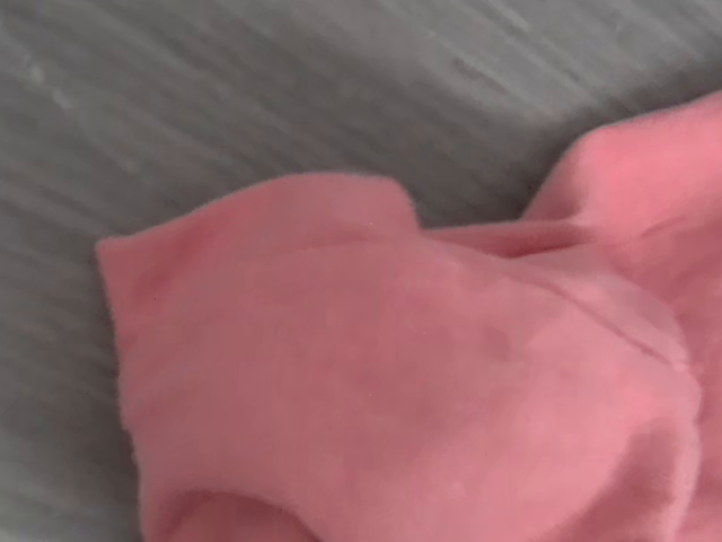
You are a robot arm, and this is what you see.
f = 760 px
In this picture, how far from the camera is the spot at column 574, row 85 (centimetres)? 16.8
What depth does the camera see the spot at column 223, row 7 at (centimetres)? 13.8
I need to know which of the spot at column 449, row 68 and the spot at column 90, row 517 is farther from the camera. spot at column 449, row 68
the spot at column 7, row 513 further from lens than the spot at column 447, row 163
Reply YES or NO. NO
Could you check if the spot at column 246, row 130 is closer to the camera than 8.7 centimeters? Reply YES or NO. NO
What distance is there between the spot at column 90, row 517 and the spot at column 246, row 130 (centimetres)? 7.2
